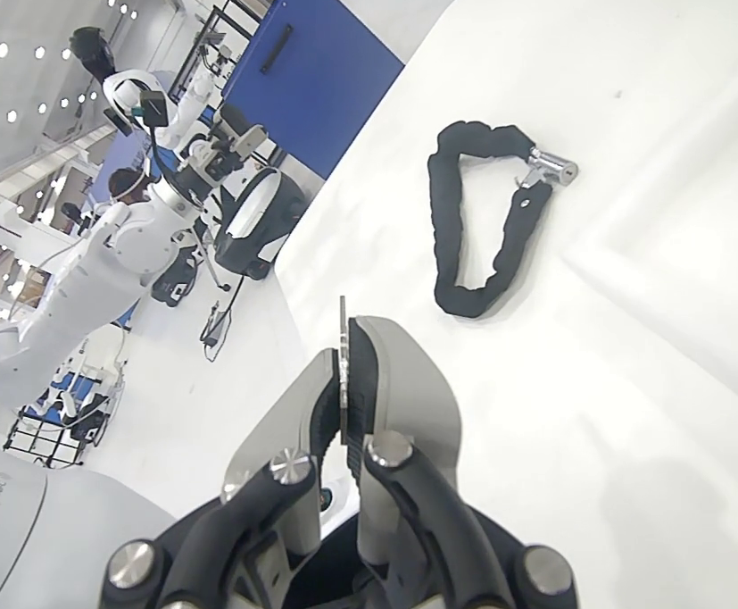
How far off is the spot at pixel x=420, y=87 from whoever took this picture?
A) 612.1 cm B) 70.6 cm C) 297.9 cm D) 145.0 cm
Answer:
B
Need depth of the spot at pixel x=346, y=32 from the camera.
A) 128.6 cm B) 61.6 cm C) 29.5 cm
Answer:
A
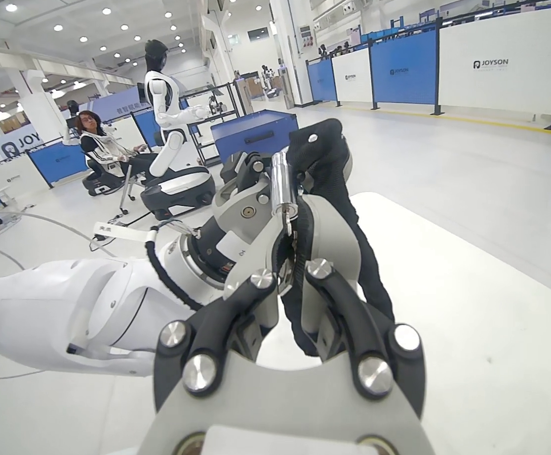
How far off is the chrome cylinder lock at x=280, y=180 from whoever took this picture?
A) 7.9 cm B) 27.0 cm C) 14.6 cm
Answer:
C
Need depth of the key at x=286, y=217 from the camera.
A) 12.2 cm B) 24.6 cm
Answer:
A
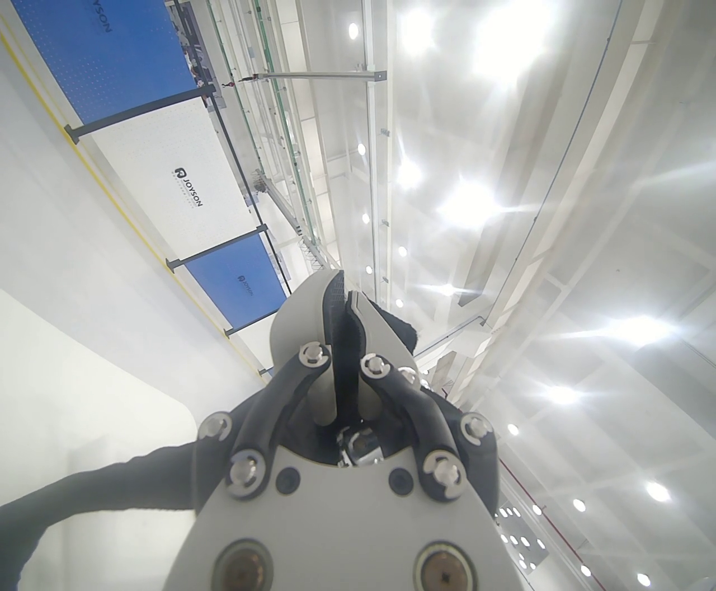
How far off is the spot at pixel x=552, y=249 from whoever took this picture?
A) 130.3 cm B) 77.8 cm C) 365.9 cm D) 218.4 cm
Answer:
C
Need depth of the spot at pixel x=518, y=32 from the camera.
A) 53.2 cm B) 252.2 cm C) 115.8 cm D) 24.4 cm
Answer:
B
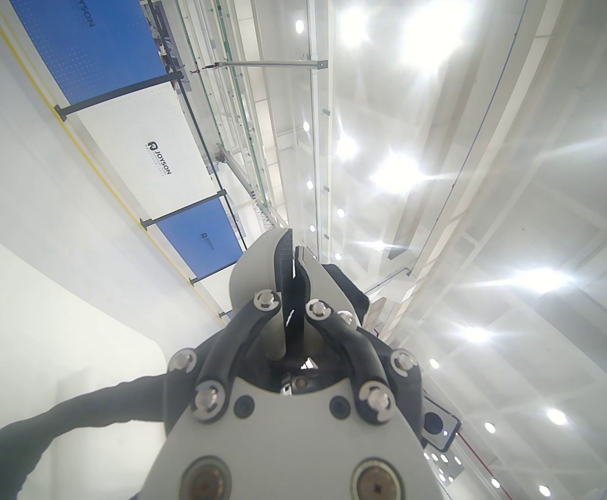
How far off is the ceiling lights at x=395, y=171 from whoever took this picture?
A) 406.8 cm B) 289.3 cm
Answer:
A
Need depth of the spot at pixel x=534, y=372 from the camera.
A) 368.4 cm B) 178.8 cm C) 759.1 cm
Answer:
A
